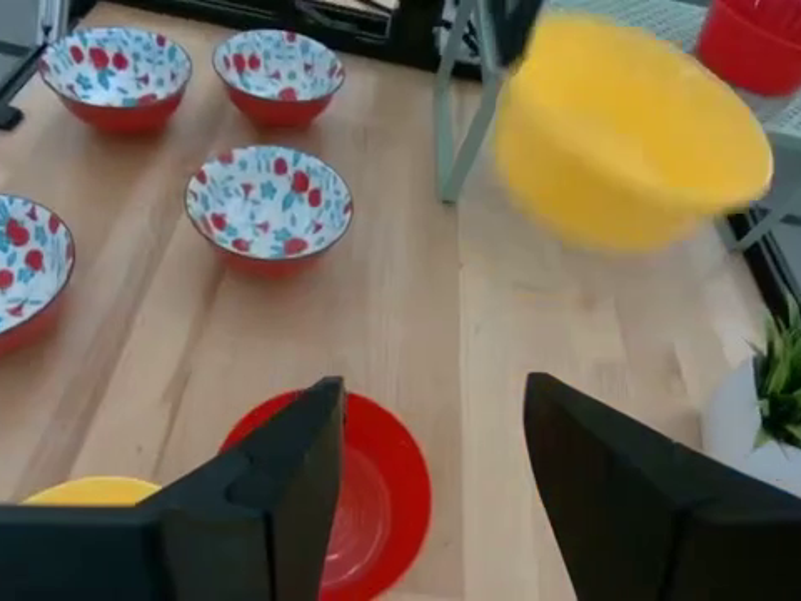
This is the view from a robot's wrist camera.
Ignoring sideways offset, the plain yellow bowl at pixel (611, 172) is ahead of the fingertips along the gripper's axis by 99 millimetres.
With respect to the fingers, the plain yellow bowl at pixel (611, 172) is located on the right.
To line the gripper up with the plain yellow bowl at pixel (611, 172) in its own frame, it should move 72 millimetres right and 32 millimetres up.
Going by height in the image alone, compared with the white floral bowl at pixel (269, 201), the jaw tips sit lower.
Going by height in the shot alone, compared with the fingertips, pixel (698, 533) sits lower.
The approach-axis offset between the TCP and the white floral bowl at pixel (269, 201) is 346 millimetres.
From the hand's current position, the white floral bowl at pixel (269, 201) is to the left.
